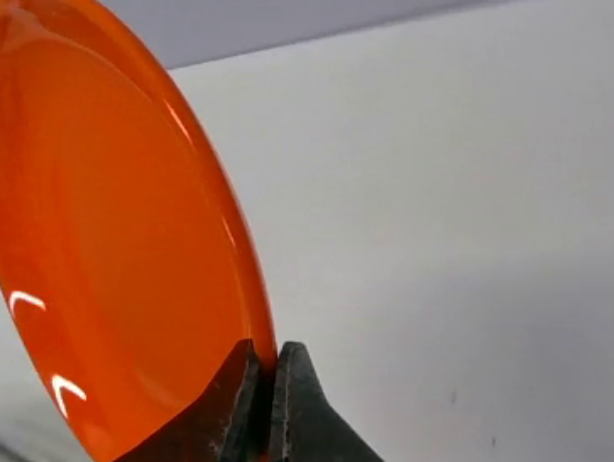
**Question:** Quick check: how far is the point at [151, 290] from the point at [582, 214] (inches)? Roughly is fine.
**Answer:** 13 inches

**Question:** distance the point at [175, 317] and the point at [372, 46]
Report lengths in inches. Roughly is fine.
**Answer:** 16 inches

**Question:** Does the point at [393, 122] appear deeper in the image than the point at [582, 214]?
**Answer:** yes

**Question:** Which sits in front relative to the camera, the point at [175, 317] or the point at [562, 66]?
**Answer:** the point at [175, 317]

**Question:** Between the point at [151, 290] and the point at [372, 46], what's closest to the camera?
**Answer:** the point at [151, 290]

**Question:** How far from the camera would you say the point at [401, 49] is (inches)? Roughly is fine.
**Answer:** 21 inches

